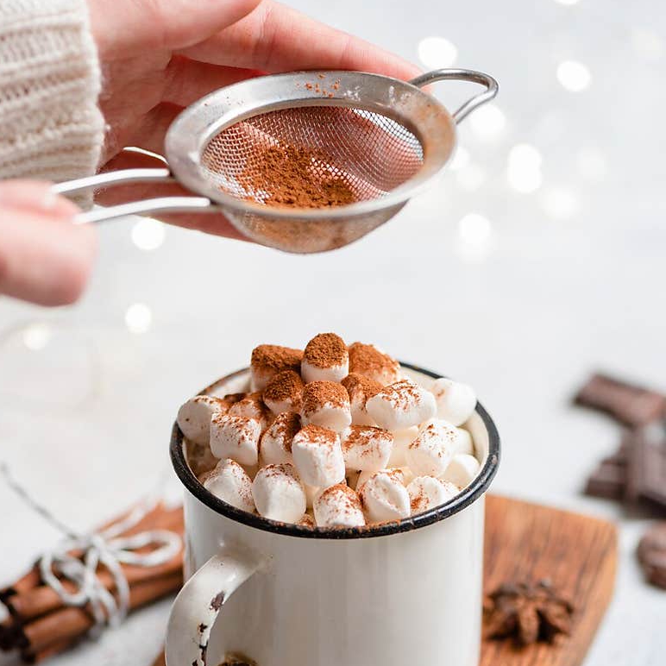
Of the white enamel mug and the cinnamon stick bundle, the lower depth value goes to the white enamel mug.
